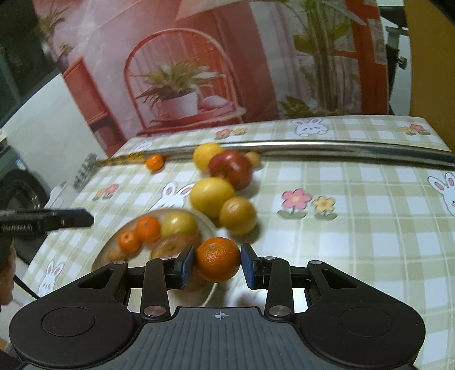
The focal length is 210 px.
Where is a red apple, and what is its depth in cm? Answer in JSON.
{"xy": [229, 165], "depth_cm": 29.0}
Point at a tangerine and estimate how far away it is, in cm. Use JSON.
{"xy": [217, 256], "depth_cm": 13.0}
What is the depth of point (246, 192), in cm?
31.6
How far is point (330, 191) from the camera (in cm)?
26.2
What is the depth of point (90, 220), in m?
0.22
